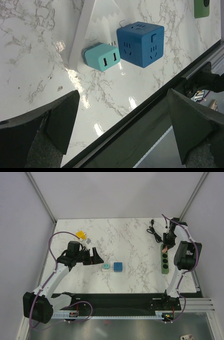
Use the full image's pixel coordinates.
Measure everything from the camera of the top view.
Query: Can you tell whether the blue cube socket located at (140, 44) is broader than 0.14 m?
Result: No.
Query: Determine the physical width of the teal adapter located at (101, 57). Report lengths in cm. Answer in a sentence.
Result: For the teal adapter located at (101, 57), the width is 5.7 cm.
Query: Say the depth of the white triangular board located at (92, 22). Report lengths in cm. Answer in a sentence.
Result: The z-distance from the camera to the white triangular board located at (92, 22) is 23.4 cm.
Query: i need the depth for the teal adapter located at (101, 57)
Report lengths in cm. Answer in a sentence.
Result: The camera is separated from the teal adapter located at (101, 57) by 21.0 cm.
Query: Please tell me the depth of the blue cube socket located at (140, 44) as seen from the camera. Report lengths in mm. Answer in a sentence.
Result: The blue cube socket located at (140, 44) appears at a camera distance of 240 mm.
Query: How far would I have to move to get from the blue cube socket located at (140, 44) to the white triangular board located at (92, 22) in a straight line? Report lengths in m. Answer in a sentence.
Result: Taking depth into account, the blue cube socket located at (140, 44) and the white triangular board located at (92, 22) are 0.080 m apart.
